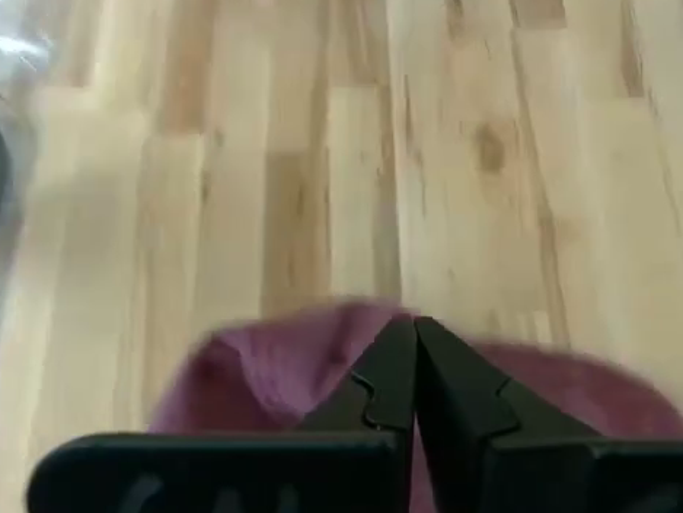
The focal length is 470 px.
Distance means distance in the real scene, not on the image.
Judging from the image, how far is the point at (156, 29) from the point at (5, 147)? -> Roughly 13.5 cm in a straight line.
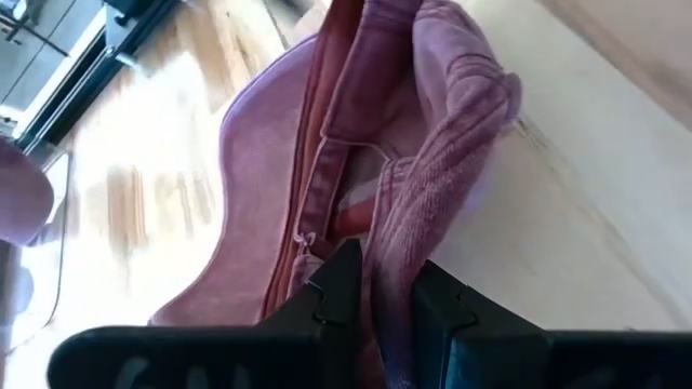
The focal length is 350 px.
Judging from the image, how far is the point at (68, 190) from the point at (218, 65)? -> Roughly 27.7 cm in a straight line.
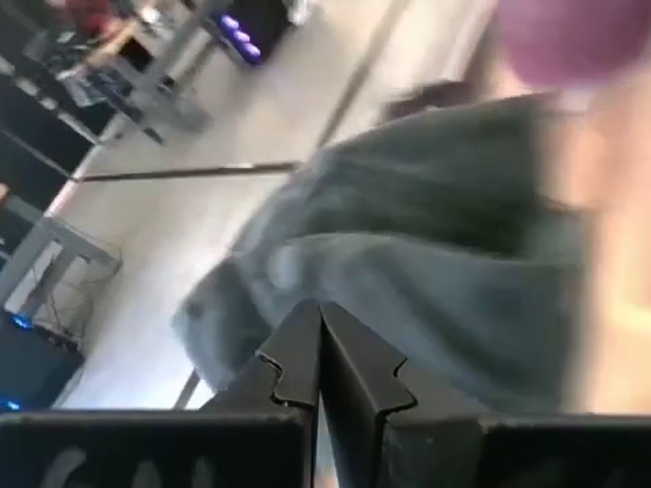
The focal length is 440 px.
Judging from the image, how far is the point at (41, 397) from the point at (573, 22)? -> Roughly 283.9 cm in a straight line.
